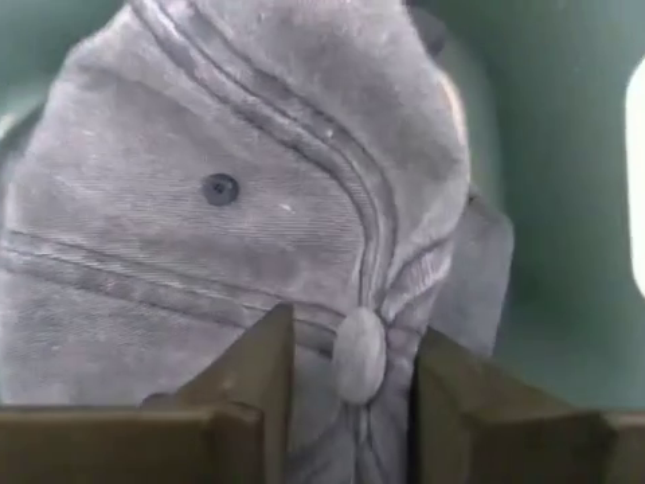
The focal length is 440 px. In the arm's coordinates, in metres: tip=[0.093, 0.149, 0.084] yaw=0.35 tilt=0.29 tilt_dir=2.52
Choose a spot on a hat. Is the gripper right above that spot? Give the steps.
Hat: pixel (219, 230)
Spot straight below the gripper: (331, 315)
Error right in the image ≈ -0.033 m
Error up in the image ≈ 0.020 m
Image right, in the arm's axes = (cos(yaw), sin(yaw)) = (cos(0.35), sin(0.35)) = (0.939, 0.343)
Image up, in the arm's axes = (-sin(yaw), cos(yaw)) = (-0.343, 0.939)
Move = error right · image right + error up · image up = -0.033 · (0.939, 0.343) + 0.020 · (-0.343, 0.939) = (-0.038, 0.007) m
Target = tip + move = (0.093, 0.149) + (-0.038, 0.007) = (0.055, 0.156) m
Length of the move = √((-0.038)² + 0.007²) = 0.039 m
Lined up (within 0.02 m)? 0.039 ≥ 0.02, so no
